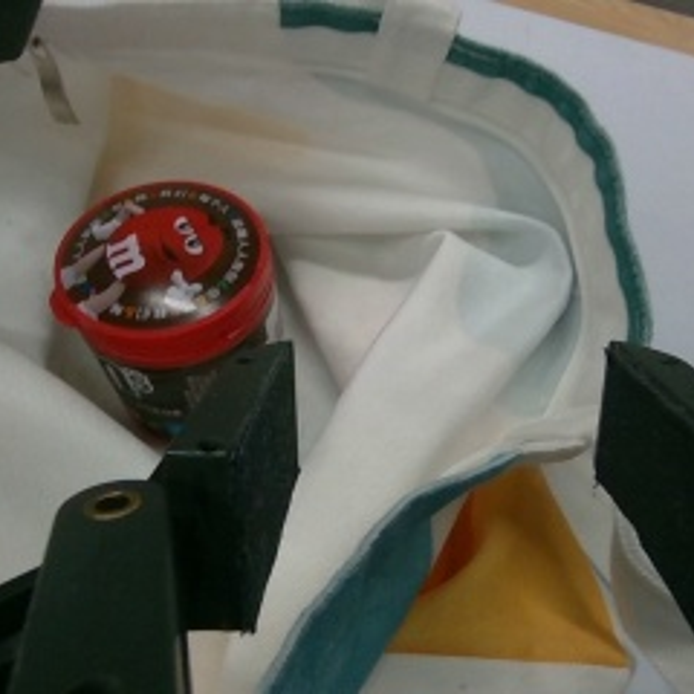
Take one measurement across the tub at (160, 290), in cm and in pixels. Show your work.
Real span ≈ 6.4 cm
Opposite edges: (96, 354), (245, 205)
Span in pixels = √((245 − 96)² + (354 − 205)²) = 211 px
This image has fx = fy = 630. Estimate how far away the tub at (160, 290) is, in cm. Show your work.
Depth = focal length × real span ÷ span in pixels = 630 × 6.4 ÷ 211 = 19.1 cm
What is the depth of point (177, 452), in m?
0.070
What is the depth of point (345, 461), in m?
0.178
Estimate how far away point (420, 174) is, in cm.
23.4
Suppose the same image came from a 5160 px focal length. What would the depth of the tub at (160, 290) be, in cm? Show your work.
Depth = focal length × real span ÷ span in pixels = 5160 × 6.4 ÷ 211 = 156.5 cm
